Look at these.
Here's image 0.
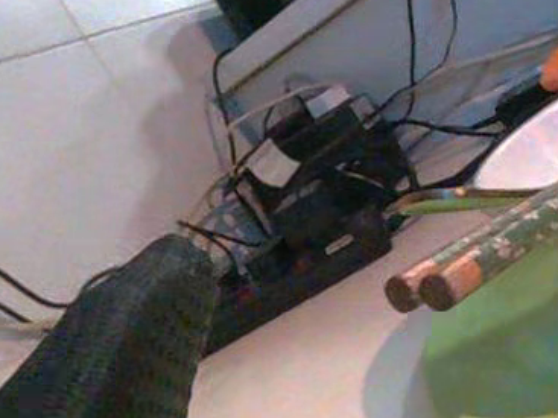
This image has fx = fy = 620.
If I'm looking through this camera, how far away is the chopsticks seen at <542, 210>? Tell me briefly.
Depth: 132 millimetres.
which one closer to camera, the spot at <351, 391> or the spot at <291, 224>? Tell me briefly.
Looks like the spot at <351, 391>.
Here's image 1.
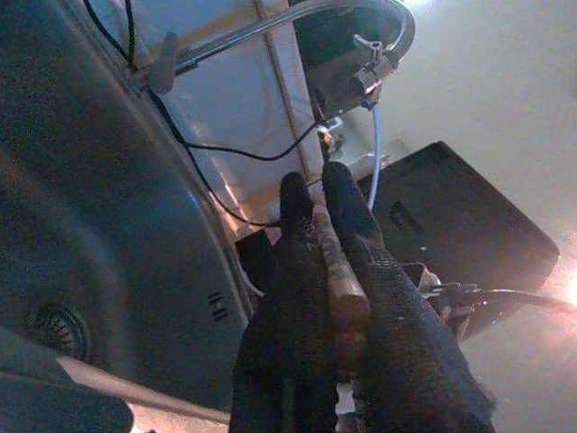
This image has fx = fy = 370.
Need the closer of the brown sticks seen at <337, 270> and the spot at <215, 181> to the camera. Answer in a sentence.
It's the brown sticks seen at <337, 270>.
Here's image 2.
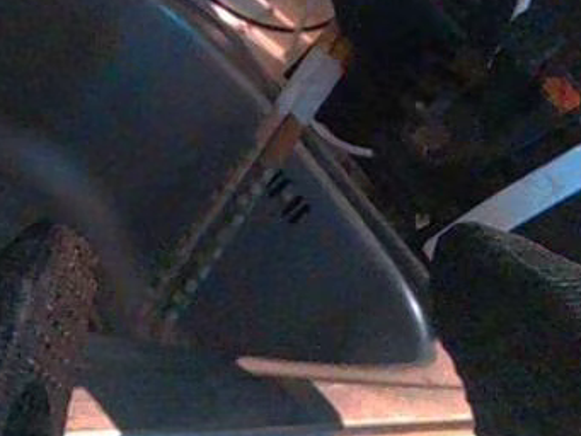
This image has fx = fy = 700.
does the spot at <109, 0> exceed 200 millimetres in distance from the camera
yes
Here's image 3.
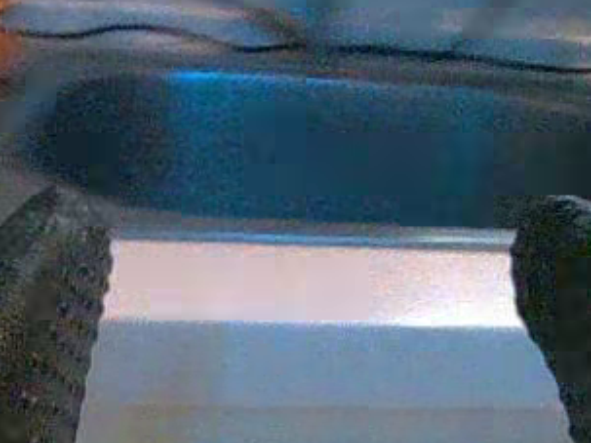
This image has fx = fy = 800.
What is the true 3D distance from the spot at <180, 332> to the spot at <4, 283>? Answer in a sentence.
The distance is about 198 millimetres.
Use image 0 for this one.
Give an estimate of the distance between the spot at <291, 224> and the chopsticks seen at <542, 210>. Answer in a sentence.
My estimate is 361 millimetres.
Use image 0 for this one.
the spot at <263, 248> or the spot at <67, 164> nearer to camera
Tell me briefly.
Should be the spot at <263, 248>.
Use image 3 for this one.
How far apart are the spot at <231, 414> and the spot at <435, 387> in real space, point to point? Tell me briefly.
Around 74 millimetres.
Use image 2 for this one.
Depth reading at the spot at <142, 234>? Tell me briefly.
537 millimetres from the camera.
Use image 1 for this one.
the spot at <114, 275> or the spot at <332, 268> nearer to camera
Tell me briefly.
The spot at <332, 268>, by the look of it.
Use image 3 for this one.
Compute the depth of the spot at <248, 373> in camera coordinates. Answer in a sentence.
Its depth is about 278 millimetres.
